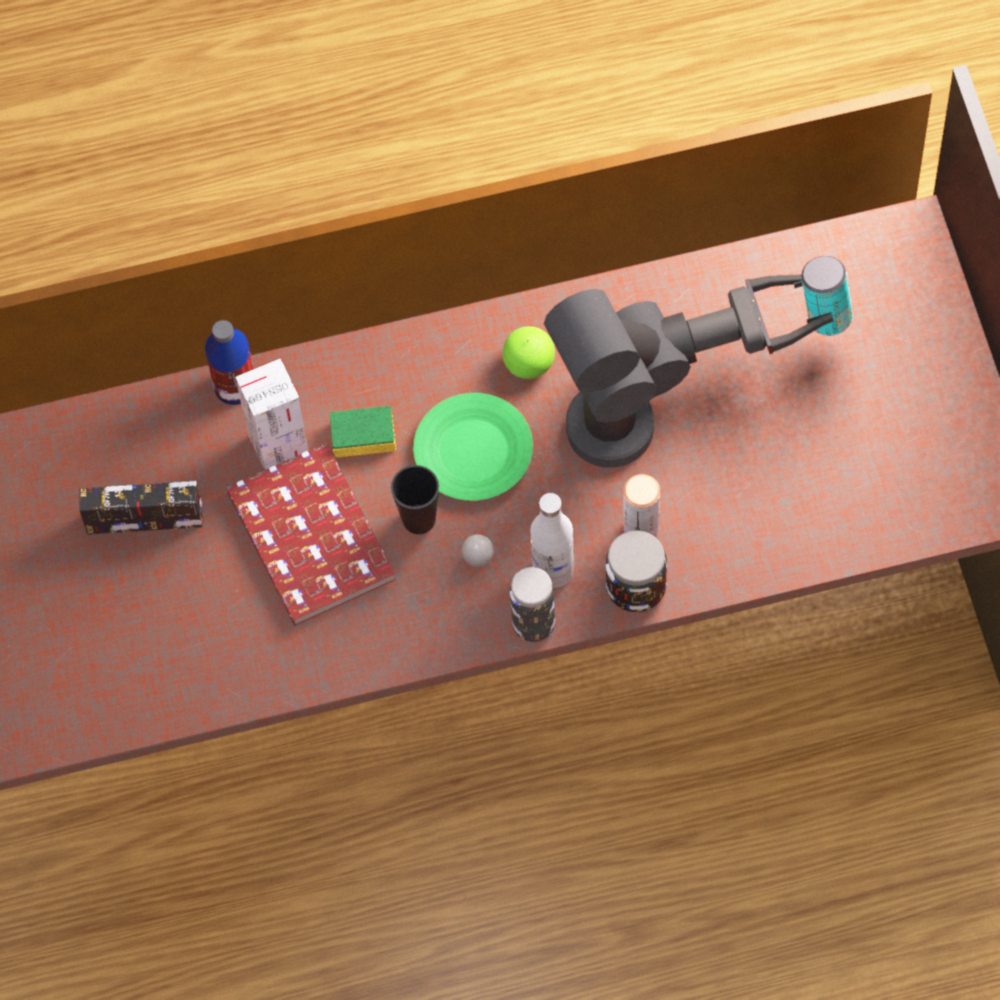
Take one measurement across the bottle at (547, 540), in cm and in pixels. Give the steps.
Actual span ≈ 5.9 cm
Edge pixels: (531, 541), (572, 539)
Span in the image = sqrt((572 - 531)^2 + (541 - 539)^2) = 41 px
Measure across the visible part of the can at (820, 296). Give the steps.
Actual span ≈ 6.3 cm
Edge pixels: (805, 299), (848, 292)
Span in the image = sqrt((848 - 805)^2 + (299 - 292)^2) = 44 px
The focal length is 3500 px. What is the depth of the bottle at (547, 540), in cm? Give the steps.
Distance from the camera = focal length * actual span / span in the image = 3500 * 5.9 / 41 = 503.7 cm
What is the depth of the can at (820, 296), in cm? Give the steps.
Distance from the camera = focal length * actual span / span in the image = 3500 * 6.3 / 44 = 501.1 cm
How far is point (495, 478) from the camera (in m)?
5.211
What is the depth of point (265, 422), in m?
5.092
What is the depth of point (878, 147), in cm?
546.0
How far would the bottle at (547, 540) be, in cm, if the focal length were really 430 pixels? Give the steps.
Distance from the camera = focal length * actual span / span in the image = 430 * 5.9 / 41 = 61.9 cm
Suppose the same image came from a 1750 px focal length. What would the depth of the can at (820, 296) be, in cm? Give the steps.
Distance from the camera = focal length * actual span / span in the image = 1750 * 6.3 / 44 = 250.6 cm
